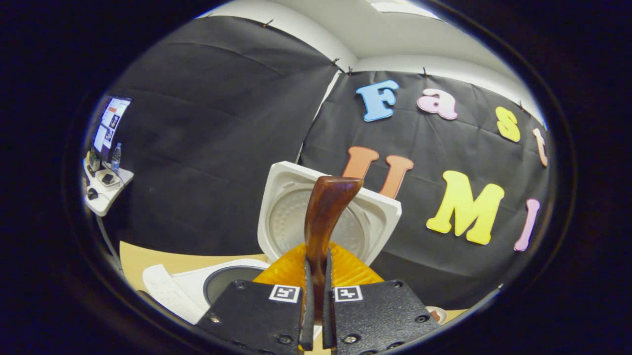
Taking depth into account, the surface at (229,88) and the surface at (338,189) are 899 mm apart.
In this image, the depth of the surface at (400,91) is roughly 716 mm.
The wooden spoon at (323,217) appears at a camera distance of 96 mm.
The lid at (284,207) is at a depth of 283 mm.
